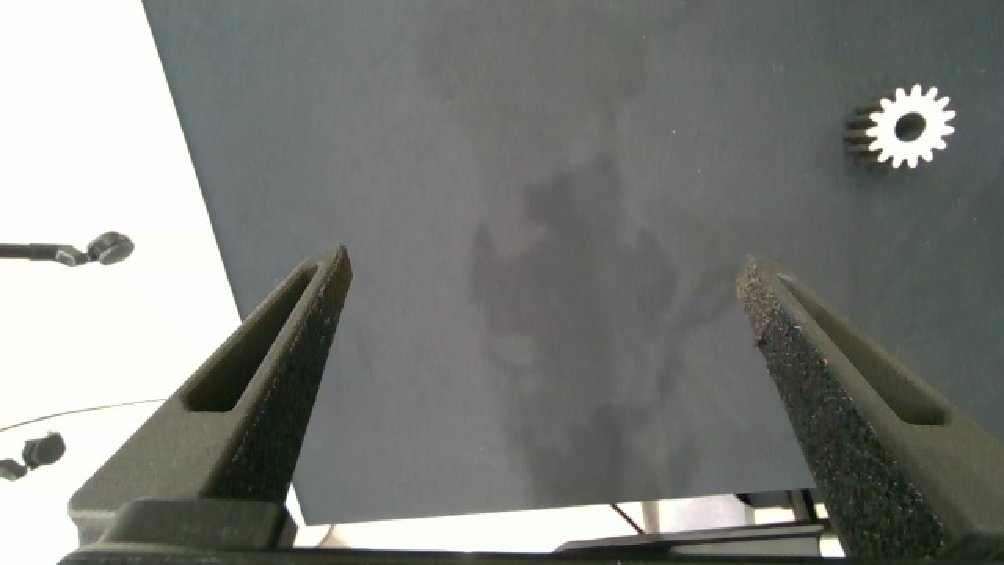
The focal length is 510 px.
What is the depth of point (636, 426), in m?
0.356
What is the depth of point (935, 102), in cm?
26.4
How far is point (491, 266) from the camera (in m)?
0.344
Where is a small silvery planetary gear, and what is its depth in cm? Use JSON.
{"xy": [898, 127], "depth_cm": 27.9}
